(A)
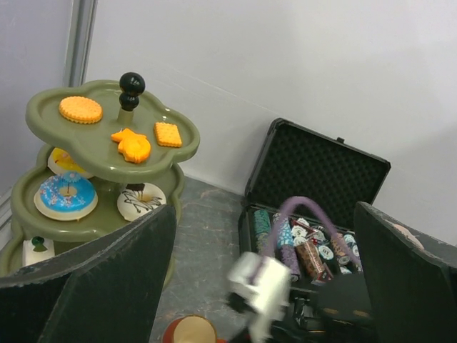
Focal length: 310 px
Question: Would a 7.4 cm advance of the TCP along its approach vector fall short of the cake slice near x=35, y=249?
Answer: Yes

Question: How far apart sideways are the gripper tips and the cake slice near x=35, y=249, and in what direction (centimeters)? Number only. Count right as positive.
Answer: -32.2

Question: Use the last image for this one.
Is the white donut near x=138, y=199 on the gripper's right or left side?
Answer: left

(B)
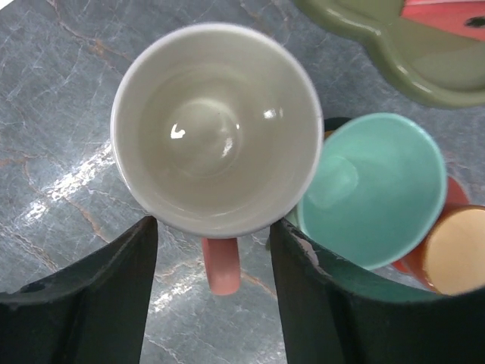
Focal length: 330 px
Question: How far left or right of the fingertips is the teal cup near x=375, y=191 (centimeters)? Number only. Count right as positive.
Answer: +11.6

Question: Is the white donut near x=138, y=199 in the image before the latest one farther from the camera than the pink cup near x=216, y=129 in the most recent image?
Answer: Yes

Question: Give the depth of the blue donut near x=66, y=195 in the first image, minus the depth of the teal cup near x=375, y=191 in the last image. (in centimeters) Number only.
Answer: 16.5

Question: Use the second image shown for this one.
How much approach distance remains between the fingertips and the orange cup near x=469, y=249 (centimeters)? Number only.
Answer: 1.7

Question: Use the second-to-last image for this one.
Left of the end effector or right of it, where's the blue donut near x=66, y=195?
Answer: left

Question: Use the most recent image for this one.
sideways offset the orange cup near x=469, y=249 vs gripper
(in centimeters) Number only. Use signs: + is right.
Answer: +16.4

